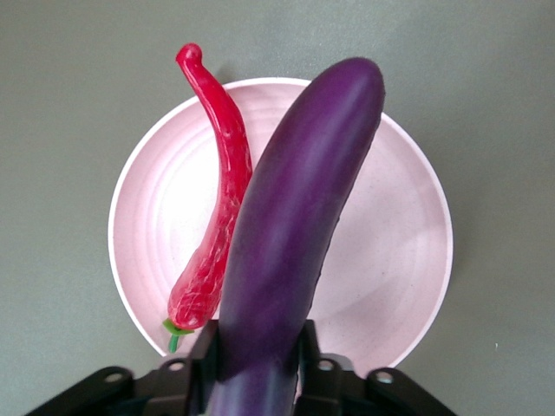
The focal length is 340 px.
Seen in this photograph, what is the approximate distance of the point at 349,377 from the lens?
116 millimetres

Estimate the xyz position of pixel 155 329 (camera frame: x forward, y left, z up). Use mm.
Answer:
(219, 82, -77)

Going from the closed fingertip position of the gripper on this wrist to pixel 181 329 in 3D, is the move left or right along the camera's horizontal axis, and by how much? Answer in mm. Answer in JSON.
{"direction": "left", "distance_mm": 50}

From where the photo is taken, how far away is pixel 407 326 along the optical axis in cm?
20.5

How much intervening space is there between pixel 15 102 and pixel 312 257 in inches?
8.49

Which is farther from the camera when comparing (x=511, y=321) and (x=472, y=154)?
(x=511, y=321)

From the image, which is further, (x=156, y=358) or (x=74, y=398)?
(x=156, y=358)

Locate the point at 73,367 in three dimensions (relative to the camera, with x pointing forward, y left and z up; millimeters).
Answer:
(257, 160, -120)

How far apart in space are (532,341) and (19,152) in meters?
0.360

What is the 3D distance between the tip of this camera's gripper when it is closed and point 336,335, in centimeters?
8.0

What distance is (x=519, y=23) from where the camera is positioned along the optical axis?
178 millimetres

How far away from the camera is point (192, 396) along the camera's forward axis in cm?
10.0

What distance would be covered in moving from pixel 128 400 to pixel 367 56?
19.5 cm

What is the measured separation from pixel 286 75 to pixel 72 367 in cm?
26.5

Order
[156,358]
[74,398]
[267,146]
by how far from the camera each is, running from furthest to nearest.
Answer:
1. [156,358]
2. [267,146]
3. [74,398]

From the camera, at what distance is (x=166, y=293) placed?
0.729ft

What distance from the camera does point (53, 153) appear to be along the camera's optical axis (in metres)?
0.217

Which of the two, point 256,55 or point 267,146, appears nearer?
point 267,146

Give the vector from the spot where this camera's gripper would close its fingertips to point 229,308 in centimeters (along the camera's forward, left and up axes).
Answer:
(-2.9, 1.0, 2.3)

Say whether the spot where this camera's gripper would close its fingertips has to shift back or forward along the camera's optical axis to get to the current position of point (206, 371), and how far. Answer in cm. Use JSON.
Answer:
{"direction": "back", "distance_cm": 3.3}

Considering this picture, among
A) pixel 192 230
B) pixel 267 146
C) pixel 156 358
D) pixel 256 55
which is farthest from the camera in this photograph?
pixel 156 358

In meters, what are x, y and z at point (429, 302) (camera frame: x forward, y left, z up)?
(0.195, -0.087, -0.053)

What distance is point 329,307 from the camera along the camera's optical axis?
8.75 inches

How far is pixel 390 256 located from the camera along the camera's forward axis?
0.208m

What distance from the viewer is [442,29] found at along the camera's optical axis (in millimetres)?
182

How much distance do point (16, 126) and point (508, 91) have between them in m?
0.299

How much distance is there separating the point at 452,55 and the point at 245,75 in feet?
0.381
